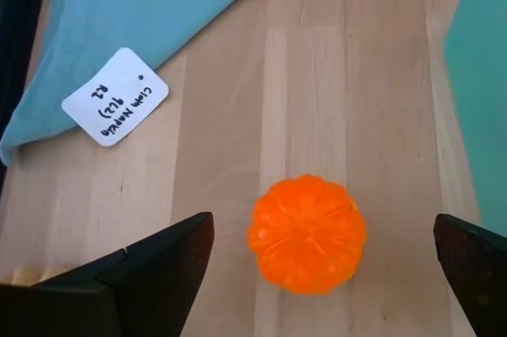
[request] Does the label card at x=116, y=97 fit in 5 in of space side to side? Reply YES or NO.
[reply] YES.
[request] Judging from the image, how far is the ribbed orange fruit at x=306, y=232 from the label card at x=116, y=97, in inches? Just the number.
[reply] 5.3
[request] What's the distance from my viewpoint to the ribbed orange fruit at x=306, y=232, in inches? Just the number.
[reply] 4.7
